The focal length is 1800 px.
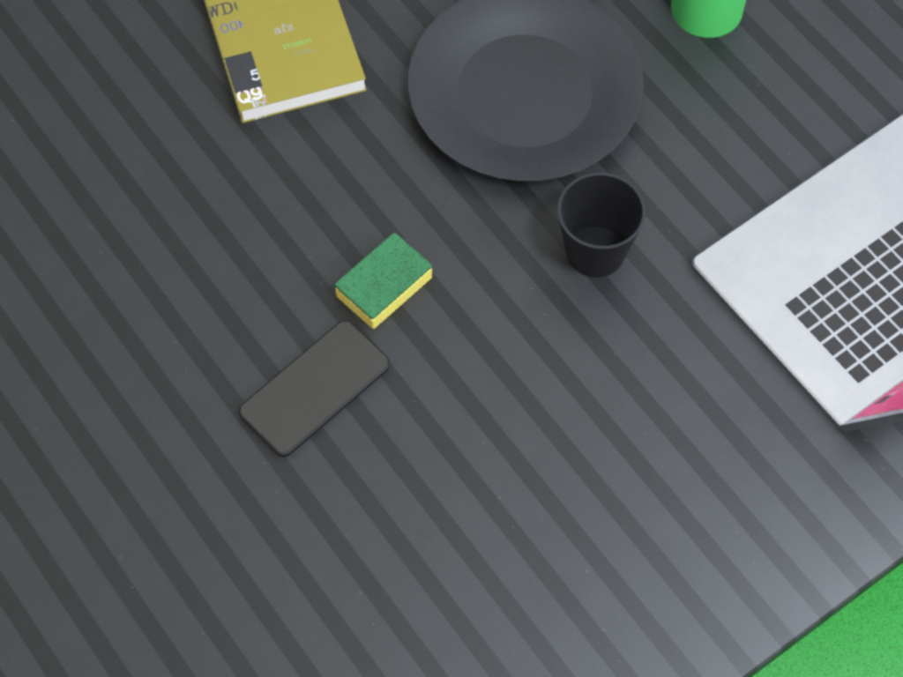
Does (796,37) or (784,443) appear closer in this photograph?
(784,443)

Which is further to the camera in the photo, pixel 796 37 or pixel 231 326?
pixel 796 37

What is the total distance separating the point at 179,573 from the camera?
1725 mm

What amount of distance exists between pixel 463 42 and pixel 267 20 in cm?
21.7

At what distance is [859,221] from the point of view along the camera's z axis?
1.882 meters

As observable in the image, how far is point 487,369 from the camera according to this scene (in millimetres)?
1820

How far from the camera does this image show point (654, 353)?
5.997ft

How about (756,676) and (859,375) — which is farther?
(756,676)

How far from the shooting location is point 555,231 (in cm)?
189.1

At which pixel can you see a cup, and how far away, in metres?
(600, 222), 1.883 metres

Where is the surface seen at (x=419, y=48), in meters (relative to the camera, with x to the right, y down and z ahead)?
(-0.035, -0.317, 1.966)

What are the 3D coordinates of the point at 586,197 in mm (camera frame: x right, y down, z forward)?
(139, -145, 1848)

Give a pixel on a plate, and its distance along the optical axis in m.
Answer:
(526, 85), 1.967 m

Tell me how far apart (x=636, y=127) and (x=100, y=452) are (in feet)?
2.189

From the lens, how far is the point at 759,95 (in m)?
1.966

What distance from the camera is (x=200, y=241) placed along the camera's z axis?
1.886 m

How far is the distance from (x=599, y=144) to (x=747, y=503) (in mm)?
424

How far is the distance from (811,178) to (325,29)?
0.552 meters

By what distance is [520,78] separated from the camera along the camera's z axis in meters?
1.971
